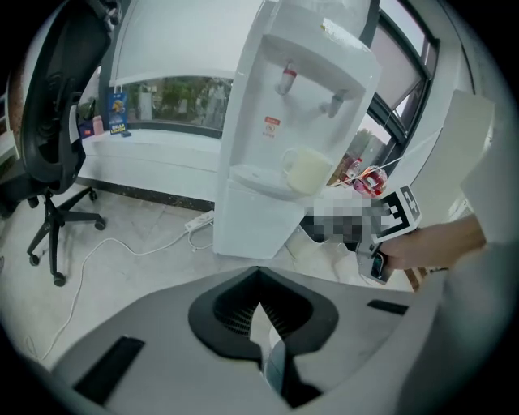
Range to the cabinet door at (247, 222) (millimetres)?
427 mm
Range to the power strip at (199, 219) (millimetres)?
657 mm
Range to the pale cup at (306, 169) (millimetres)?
249 mm
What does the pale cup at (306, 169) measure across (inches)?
4.3 in
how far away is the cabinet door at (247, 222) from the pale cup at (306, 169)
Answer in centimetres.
26.5 cm
